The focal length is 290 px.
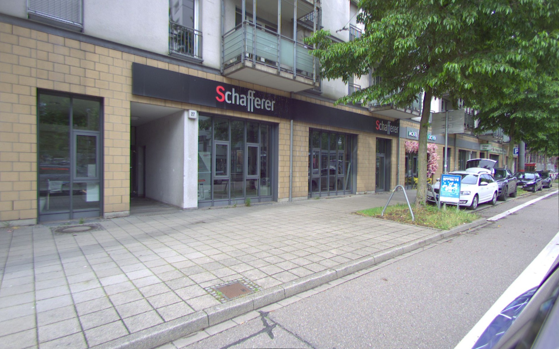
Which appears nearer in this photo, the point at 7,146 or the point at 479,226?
the point at 7,146

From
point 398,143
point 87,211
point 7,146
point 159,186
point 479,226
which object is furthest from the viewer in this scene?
point 398,143

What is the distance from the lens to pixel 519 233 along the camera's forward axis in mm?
7045

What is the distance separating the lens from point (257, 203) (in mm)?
10644

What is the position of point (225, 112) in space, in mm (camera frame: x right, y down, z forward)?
(-1652, -1869, 9476)

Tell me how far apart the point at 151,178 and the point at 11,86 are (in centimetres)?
540

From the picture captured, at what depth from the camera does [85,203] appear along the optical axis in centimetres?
885

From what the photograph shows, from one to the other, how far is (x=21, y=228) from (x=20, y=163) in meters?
1.34

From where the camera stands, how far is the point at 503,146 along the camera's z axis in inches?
1291

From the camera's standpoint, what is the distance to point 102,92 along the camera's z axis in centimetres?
722

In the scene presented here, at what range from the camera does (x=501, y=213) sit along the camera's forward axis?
10.4 m

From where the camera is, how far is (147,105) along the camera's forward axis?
8.29m

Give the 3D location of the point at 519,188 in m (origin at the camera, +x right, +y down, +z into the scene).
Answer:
(16.39, 1.15, 19.41)

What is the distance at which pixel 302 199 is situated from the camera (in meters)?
11.9

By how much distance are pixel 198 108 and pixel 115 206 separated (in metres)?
3.56

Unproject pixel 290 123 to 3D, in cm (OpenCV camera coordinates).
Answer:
(59, -181, 1136)

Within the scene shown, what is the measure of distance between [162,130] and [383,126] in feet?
37.3

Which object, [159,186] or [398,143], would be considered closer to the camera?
[159,186]

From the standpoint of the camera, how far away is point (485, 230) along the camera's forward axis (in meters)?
7.47

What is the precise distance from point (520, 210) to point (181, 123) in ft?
42.4

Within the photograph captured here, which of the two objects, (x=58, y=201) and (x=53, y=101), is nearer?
(x=53, y=101)

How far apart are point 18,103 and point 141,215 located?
3.57 metres

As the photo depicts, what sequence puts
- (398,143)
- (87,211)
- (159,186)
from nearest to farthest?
(87,211) < (159,186) < (398,143)
